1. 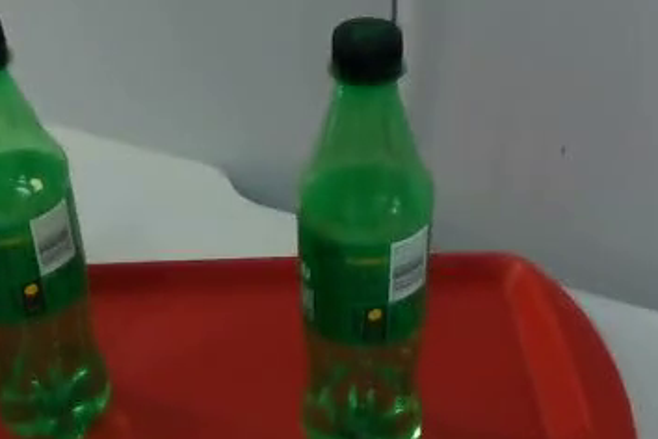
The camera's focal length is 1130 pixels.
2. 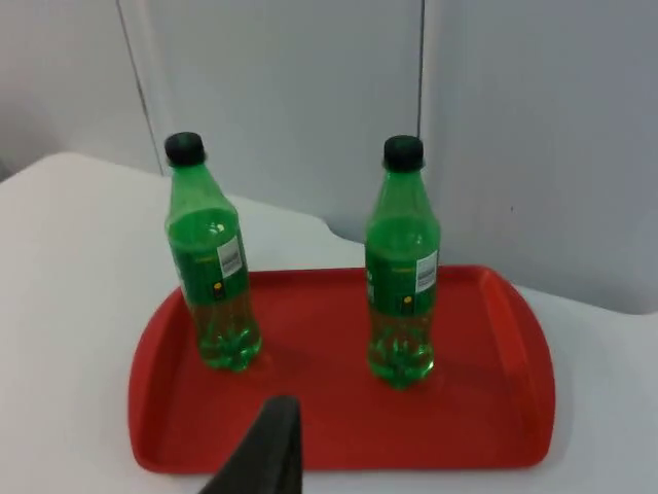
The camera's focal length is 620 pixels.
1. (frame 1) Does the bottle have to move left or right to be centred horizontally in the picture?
right
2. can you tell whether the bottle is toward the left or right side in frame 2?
left
